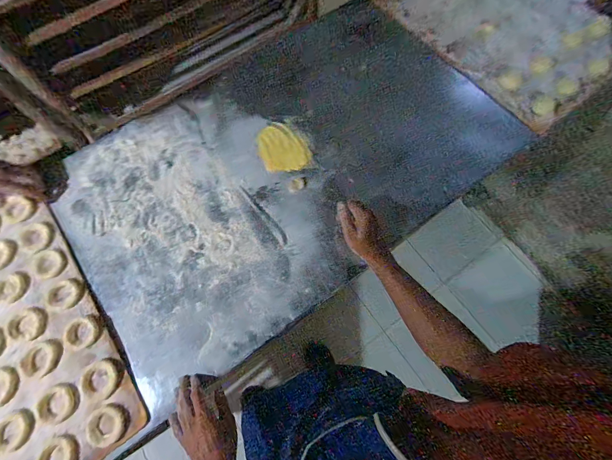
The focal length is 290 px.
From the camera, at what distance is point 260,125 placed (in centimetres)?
70.4

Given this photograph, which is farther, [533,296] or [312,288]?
[312,288]

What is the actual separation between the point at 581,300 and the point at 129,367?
697mm

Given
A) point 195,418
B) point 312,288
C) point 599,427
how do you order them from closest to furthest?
1. point 599,427
2. point 195,418
3. point 312,288

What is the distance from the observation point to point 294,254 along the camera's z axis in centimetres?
61.0

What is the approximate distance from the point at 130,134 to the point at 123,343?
48.5cm

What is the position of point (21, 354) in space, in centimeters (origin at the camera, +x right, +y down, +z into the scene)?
(-53.9, 23.5, 52.4)

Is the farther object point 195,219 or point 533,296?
point 195,219

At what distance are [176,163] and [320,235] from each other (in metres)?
0.38

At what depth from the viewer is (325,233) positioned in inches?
23.82

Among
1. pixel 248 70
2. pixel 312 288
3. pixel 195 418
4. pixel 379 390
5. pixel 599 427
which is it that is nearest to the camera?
pixel 599 427

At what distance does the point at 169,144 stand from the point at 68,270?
35.0 centimetres

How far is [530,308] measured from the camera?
1.292ft

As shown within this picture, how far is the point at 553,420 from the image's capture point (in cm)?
38.7

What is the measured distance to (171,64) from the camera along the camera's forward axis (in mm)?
781

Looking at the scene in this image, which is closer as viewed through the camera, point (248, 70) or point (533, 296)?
point (533, 296)

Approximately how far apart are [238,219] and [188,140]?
0.25 metres

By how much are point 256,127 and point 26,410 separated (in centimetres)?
71.5

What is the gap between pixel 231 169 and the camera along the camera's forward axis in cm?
67.3

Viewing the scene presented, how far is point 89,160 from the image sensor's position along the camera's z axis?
66.8cm

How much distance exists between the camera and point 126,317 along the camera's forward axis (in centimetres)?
56.0

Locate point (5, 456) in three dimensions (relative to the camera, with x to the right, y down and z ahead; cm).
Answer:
(-52.4, 39.3, 47.8)

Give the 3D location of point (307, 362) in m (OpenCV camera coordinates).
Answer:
(0.001, 0.250, 0.544)
